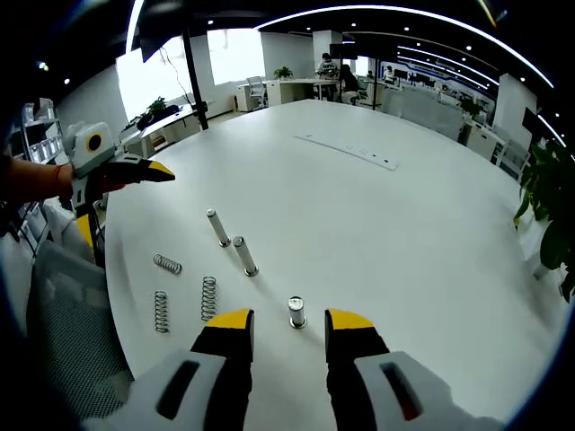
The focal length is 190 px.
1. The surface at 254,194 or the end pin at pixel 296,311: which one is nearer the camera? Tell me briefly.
The end pin at pixel 296,311, it seems.
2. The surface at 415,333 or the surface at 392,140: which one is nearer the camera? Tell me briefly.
The surface at 415,333, it seems.
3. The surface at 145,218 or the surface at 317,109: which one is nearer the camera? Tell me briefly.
The surface at 145,218, it seems.
